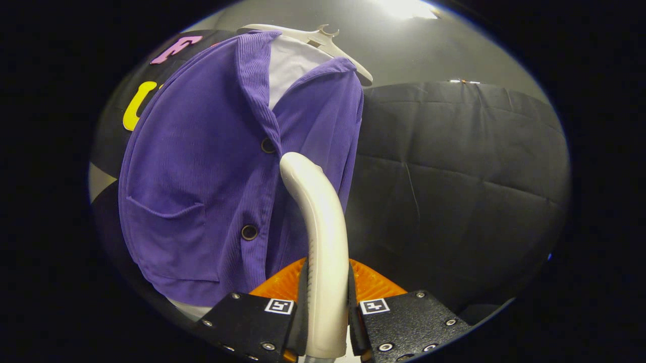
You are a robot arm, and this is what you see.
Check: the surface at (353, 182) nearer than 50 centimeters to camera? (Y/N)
N
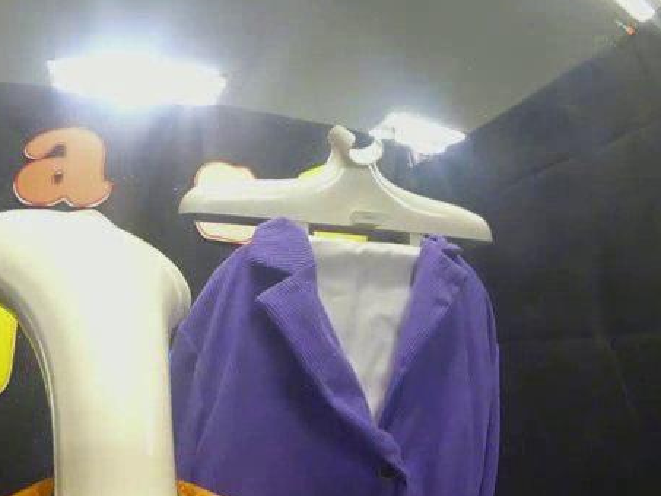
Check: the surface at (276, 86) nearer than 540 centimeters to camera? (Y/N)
Y
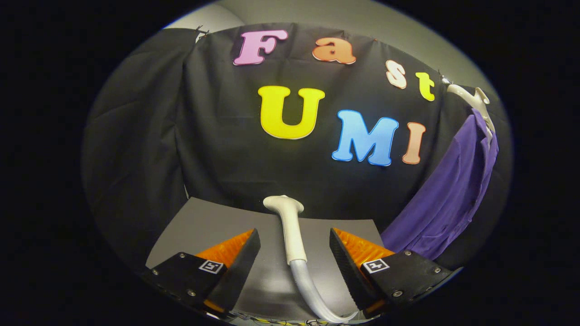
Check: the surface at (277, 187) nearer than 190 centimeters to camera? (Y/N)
Y
